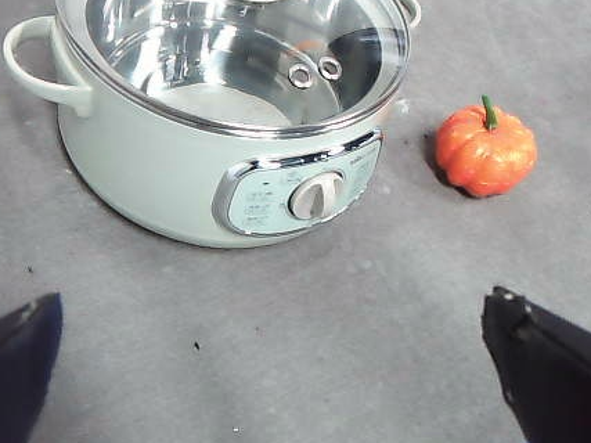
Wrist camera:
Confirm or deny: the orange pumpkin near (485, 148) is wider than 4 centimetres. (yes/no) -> Yes
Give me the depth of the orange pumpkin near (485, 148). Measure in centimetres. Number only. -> 52.0
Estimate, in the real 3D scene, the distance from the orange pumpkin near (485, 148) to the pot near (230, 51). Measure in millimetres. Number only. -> 227
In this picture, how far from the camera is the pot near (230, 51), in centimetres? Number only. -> 53.2
